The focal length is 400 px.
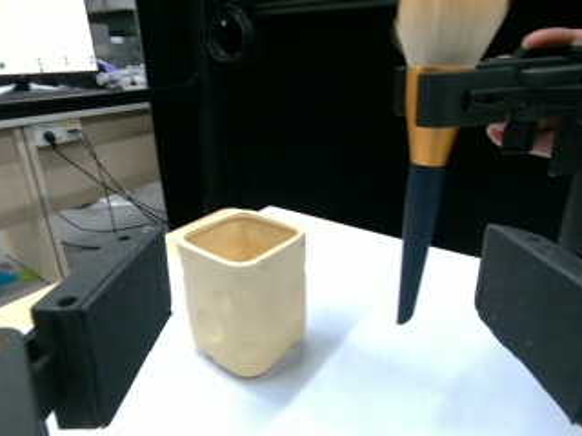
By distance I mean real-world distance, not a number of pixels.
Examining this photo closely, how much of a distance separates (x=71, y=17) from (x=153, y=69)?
647mm

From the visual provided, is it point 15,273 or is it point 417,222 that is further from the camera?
point 15,273

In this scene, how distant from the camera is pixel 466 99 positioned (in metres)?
0.168

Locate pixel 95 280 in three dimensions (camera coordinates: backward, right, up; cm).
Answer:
(-7.2, -3.6, -1.1)

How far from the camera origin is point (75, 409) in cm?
6.8

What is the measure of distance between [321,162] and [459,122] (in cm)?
110.0

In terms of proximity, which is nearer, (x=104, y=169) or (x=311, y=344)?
(x=311, y=344)

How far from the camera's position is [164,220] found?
5.353ft

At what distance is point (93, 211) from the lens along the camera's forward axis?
2.215m

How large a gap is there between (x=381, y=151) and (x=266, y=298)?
910 millimetres

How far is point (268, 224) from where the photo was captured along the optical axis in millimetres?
348

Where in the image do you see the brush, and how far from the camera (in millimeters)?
(426,182), 195 millimeters

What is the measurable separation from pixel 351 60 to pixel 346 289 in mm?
834

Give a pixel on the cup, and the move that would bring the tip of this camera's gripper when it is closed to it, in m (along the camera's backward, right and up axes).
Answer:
(248, 304), offset (-0.170, -0.041, -0.055)

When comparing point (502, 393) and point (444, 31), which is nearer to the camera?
point (444, 31)

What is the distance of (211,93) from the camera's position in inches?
52.05

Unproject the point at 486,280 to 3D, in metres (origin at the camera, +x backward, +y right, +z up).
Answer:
(-0.101, 0.050, -0.016)

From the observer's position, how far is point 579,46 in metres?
0.193

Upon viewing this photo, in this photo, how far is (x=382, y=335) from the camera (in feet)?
1.205
